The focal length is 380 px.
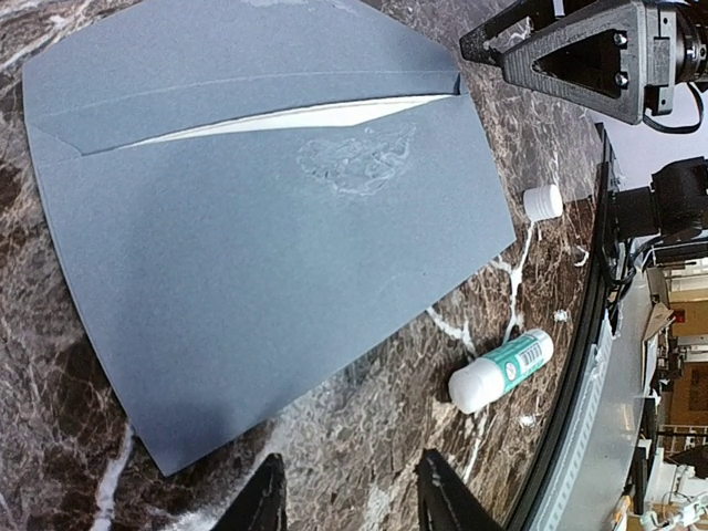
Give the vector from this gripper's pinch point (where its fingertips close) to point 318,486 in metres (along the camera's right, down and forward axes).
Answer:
(-0.012, 0.026, 0.031)

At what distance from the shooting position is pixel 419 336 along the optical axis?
0.532ft

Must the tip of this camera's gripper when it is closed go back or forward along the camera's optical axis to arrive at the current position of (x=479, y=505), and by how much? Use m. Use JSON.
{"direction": "back", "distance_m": 0.024}

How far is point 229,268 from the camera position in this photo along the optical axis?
0.350 ft

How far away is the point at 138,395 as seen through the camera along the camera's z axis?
0.090 metres

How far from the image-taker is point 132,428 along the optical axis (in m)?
0.089

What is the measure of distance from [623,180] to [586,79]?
1.608 ft

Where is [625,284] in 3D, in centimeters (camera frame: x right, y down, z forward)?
(36.2, 2.3, 39.7)

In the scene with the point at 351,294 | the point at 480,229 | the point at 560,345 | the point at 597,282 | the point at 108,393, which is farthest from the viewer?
the point at 597,282

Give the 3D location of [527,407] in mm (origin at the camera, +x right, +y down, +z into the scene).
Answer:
(123, 95, 225)

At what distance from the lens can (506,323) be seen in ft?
0.693

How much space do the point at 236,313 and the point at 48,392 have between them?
6.0 cm

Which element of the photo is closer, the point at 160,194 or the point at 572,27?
the point at 160,194

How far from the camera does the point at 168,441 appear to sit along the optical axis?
93mm

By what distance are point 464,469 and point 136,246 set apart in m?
0.101

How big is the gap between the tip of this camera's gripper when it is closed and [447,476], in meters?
0.026

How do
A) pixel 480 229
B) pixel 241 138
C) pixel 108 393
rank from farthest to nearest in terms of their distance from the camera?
1. pixel 480 229
2. pixel 241 138
3. pixel 108 393

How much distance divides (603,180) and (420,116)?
16.35 inches

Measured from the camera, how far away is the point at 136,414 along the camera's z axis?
0.089 meters

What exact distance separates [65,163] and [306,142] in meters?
0.079

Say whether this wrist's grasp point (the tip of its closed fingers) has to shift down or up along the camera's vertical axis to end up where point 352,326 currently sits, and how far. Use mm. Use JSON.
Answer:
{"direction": "up", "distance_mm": 33}

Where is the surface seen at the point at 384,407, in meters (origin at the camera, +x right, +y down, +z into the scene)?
(0.016, 0.057, 0.146)

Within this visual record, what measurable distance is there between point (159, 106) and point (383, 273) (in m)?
0.099

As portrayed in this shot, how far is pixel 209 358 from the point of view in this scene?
0.340 ft

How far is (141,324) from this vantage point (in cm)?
9.3

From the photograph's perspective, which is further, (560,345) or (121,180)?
(560,345)

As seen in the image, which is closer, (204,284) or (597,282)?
(204,284)
